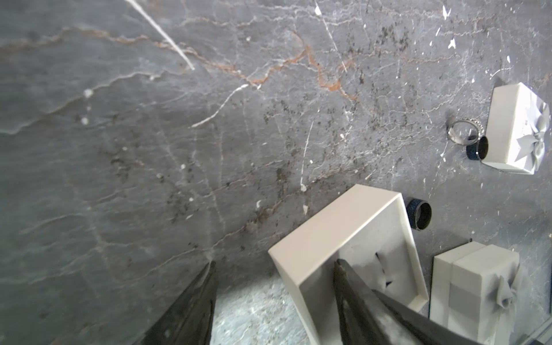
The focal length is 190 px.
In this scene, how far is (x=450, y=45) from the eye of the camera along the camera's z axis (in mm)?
161

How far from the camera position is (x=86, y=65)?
70mm

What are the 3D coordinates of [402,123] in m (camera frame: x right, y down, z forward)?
(0.094, -0.029, 0.144)

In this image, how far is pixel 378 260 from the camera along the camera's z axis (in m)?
0.098

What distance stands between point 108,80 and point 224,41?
4.9 cm

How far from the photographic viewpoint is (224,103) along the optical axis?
0.299 feet

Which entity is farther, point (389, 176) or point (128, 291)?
point (389, 176)

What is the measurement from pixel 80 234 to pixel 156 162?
36 millimetres

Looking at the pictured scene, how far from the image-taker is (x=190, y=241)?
0.293 ft

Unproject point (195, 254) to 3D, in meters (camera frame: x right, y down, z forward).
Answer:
(-0.038, 0.040, 0.091)

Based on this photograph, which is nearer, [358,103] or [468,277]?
[358,103]

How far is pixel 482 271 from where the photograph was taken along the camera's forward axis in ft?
0.488

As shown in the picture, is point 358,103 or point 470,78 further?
point 470,78

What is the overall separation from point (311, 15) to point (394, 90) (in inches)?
3.05

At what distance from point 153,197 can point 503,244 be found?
380mm

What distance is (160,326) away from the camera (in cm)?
6.0

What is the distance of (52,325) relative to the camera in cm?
7.2

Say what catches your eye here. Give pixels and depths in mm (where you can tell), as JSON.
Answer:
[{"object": "white bowed box", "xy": [519, 131]}, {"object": "silver ring", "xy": [461, 131]}, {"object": "lift-off lid box", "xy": [329, 227], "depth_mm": 102}]
